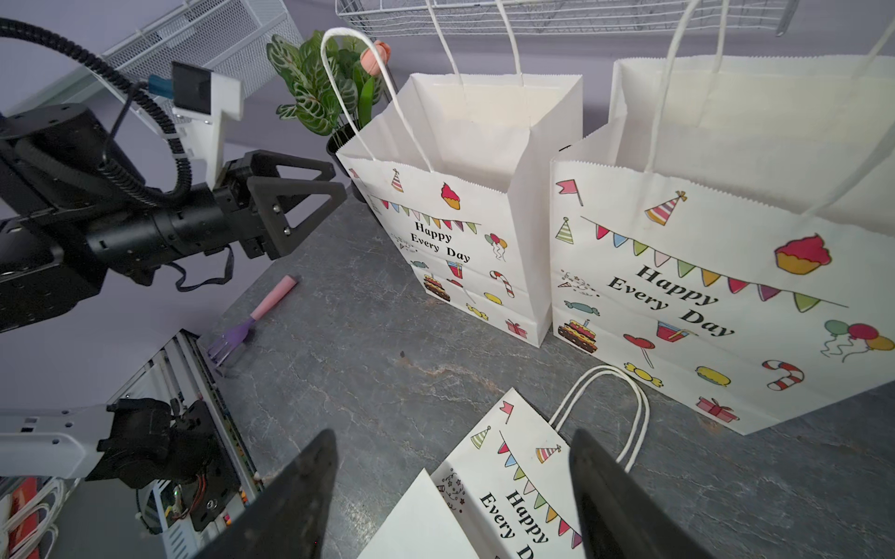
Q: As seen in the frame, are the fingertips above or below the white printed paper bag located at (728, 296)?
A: Below.
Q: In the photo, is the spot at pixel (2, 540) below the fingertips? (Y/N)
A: Y.
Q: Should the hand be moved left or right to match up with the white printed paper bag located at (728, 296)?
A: Right.
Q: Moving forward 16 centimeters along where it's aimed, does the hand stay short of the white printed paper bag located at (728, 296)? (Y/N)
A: N.
